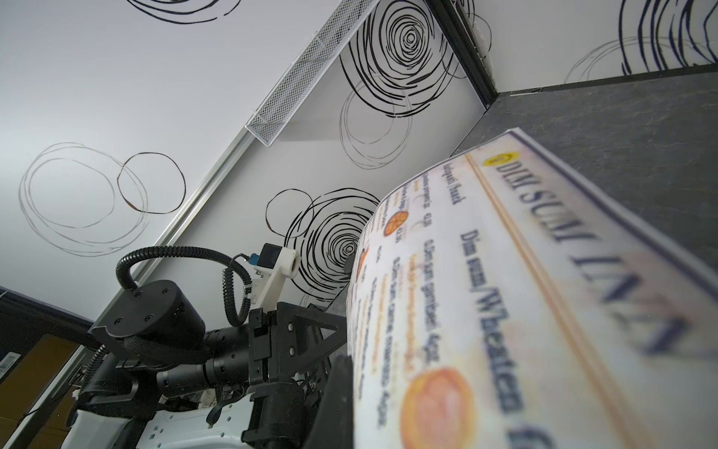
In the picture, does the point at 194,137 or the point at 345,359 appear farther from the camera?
the point at 194,137

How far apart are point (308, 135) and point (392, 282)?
54.6cm

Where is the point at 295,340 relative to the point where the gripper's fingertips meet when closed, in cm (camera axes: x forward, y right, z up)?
(15.4, -5.7, -5.8)

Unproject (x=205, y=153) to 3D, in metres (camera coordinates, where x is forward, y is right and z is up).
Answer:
(0.523, -0.305, 0.137)

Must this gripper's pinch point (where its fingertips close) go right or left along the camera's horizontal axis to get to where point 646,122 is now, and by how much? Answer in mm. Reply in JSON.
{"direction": "right", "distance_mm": 417}

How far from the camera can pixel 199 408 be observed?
1.330ft

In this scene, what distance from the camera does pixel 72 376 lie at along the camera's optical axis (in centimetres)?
62.8

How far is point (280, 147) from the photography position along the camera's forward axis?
22.36 inches

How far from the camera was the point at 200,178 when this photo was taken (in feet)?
1.751

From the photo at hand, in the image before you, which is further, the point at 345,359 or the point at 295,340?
the point at 295,340

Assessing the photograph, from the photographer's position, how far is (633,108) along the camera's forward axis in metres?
0.378

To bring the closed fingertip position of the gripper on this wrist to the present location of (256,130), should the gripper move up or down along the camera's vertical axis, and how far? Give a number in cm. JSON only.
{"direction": "up", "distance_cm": 21.7}

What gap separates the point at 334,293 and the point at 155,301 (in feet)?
1.752

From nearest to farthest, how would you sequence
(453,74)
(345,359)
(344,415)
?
(344,415)
(345,359)
(453,74)

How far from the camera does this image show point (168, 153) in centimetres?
50.4

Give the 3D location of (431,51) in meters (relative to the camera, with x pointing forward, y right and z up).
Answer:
(0.611, 0.195, 0.392)

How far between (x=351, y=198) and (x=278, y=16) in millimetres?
387

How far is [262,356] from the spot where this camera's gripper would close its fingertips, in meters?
0.178

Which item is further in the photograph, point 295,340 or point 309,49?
point 309,49

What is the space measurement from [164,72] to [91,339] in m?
0.551

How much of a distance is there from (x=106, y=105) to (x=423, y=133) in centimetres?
67.2

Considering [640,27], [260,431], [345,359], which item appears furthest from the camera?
[640,27]

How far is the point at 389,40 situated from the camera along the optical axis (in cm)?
57.4

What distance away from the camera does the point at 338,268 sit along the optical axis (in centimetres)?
71.1

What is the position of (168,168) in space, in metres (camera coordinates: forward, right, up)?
(0.512, -0.374, 0.106)

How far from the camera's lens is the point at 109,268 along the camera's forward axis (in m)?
0.534

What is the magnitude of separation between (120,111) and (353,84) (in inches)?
18.11
